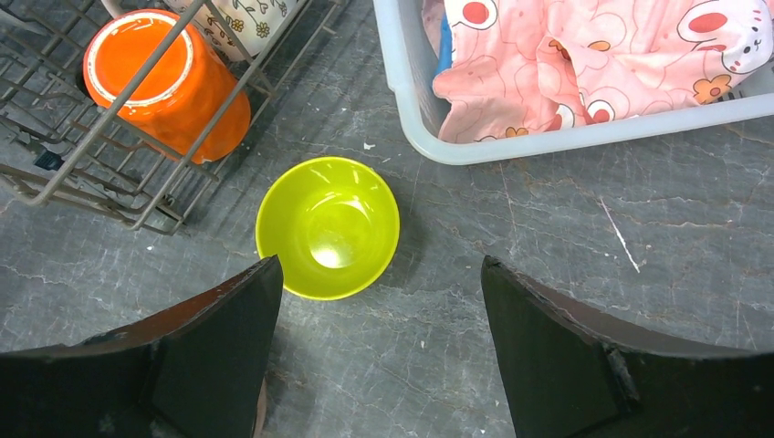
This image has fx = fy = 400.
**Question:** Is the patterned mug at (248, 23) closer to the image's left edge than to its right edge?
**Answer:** yes

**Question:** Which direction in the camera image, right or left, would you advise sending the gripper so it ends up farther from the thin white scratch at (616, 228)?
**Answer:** left

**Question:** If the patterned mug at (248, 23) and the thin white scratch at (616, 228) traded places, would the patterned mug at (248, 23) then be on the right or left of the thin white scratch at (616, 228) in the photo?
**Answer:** right

